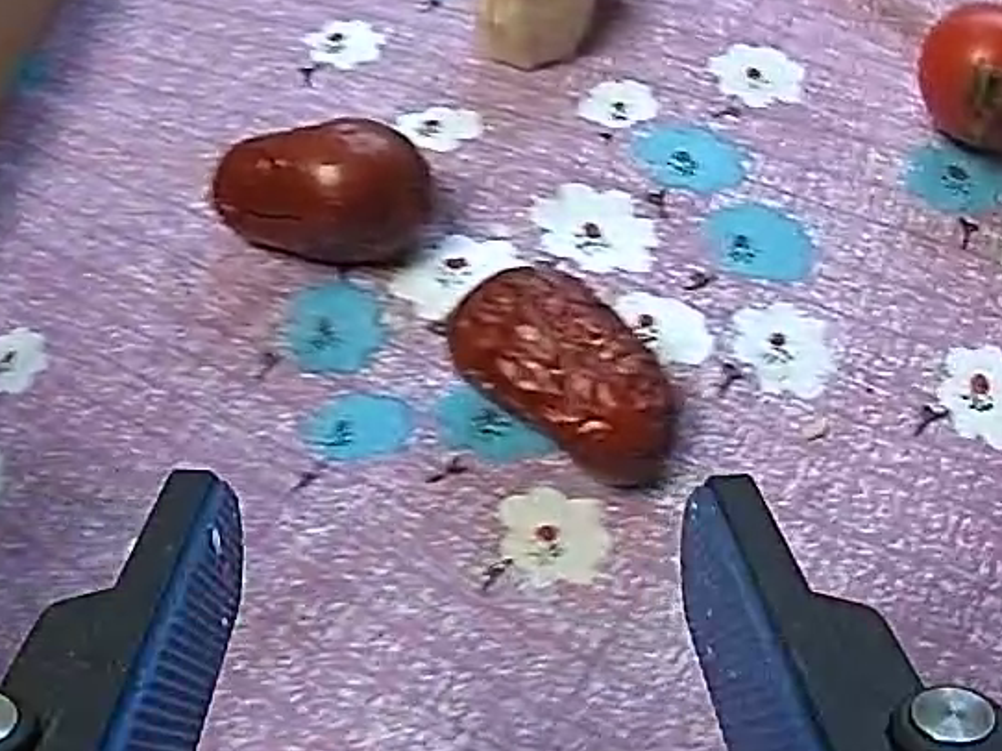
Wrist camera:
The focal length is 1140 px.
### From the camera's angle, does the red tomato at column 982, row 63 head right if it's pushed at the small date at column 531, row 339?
No.

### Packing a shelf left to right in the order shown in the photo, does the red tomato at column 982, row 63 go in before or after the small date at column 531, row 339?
After.

